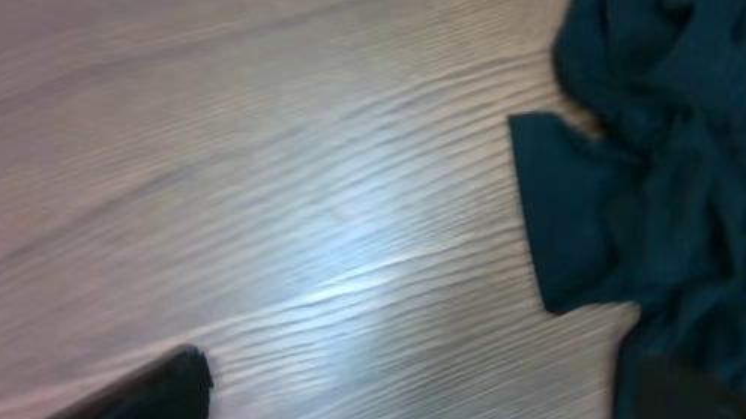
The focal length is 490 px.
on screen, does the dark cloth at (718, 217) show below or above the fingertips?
above
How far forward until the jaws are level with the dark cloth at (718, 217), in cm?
23.9
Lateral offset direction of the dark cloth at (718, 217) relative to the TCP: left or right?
right
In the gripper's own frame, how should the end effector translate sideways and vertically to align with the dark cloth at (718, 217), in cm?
right 21.1, then down 8.7
